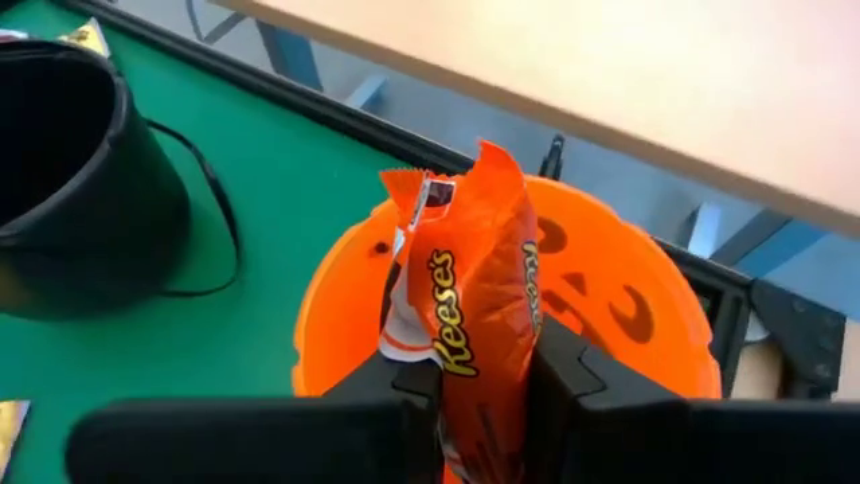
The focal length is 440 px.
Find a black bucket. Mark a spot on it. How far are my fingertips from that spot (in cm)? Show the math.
Where the fingertips would meet: at (470, 313), depth ≈ 10.9 cm
Black bucket: at (94, 196), depth ≈ 24.3 cm
Ahead = object depth - fingertip depth = 24.3 - 10.9 = 13.4 cm
Right of the fingertips ≈ -19.8 cm
Down from the fingertips ≈ -4.2 cm
Total distance = √(ahead² + right² + down²) = √(13.4² + (-19.8)² + (-4.2)²) = 24.3 cm
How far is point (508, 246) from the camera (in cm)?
7.3
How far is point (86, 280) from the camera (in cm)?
27.4
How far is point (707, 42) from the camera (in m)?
0.455
